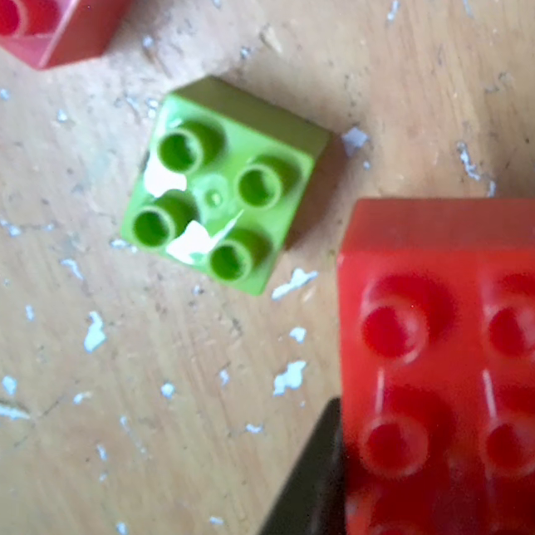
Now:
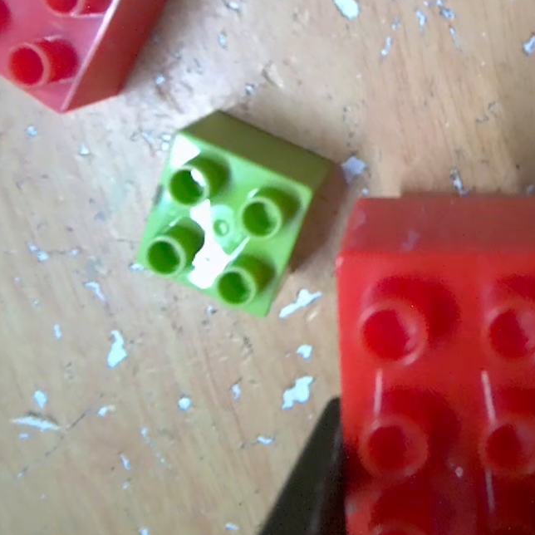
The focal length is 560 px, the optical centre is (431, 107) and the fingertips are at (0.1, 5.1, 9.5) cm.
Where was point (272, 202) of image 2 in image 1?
[271, 170]
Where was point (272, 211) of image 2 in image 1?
[271, 180]
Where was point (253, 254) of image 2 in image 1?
[248, 227]
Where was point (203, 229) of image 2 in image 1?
[195, 199]
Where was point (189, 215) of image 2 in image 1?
[179, 184]
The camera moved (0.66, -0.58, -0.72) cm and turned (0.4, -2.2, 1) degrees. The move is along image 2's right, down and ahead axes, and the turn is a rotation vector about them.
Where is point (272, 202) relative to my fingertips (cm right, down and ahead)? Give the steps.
In image 1: (271, 170)
Lens distortion: small, but non-square pixels can throw off triangulation
Depth ≈ 11.6 cm
Right of the camera ≈ -3.3 cm
Down from the camera ≈ 1.8 cm
From the fingertips = (right, down, depth) − fingertips = (-3.3, 1.8, 11.6) − (0.1, 5.1, 9.5) = (-3.4, -3.3, 2.1) cm
Between the fingers? no
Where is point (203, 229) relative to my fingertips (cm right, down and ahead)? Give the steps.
In image 1: (195, 199)
Lens distortion: small, but non-square pixels can throw off triangulation
Depth ≈ 12.2 cm
Right of the camera ≈ -5.0 cm
Down from the camera ≈ 2.5 cm
From the fingertips = (right, down, depth) − fingertips = (-5.0, 2.5, 12.2) − (0.1, 5.1, 9.5) = (-5.1, -2.6, 2.7) cm
Between the fingers? no
